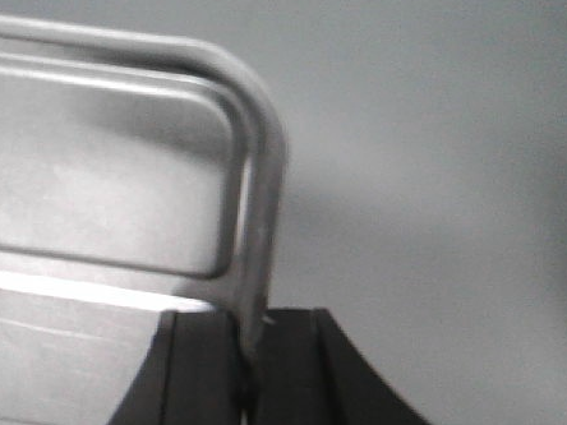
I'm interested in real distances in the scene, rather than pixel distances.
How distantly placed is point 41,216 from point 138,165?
34 mm

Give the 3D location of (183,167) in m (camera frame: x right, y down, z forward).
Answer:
(-0.019, -0.008, 0.117)

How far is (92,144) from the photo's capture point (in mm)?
118

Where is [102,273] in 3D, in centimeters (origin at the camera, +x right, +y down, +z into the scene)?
(-4.1, 1.4, 14.0)

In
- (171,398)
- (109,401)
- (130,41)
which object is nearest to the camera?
(171,398)

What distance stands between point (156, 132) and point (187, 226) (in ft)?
0.062

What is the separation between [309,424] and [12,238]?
0.272 ft

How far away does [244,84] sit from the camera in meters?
0.114

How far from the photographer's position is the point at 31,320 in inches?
5.53

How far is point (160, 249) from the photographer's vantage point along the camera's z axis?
13.4 cm

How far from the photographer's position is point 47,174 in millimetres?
129

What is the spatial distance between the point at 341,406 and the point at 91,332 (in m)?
0.076

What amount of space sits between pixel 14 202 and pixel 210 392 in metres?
0.072

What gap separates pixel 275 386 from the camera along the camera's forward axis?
0.095 meters

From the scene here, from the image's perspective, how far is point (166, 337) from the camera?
0.339ft

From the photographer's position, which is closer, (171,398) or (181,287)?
(171,398)

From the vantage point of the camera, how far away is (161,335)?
104 millimetres

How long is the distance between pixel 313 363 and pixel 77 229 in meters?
0.065

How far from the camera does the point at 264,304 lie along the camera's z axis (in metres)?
0.113

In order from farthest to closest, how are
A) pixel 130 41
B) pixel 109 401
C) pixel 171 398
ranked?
pixel 109 401
pixel 130 41
pixel 171 398

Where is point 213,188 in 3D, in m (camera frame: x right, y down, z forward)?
(-0.013, -0.005, 0.118)

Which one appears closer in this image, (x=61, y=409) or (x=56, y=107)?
(x=56, y=107)
